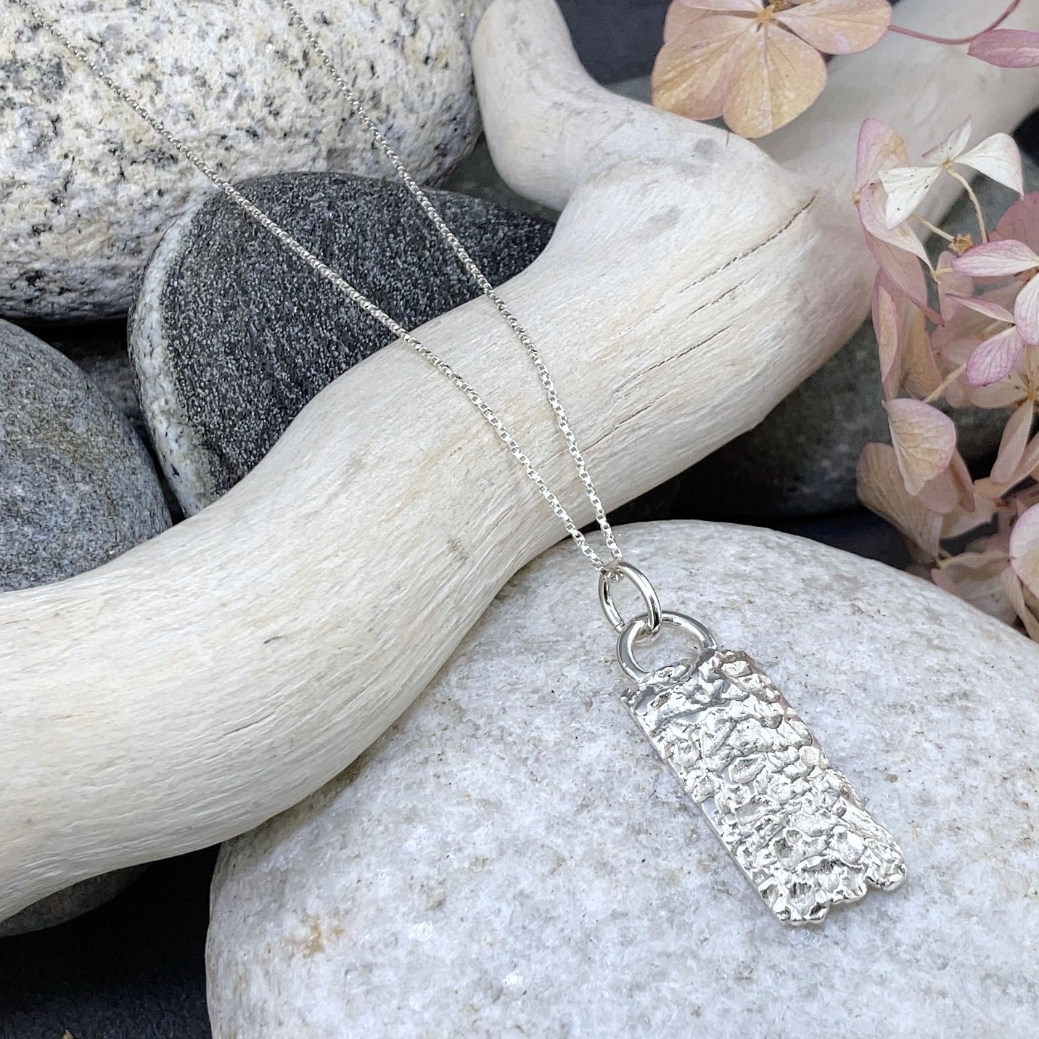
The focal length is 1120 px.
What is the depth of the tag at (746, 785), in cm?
10.8
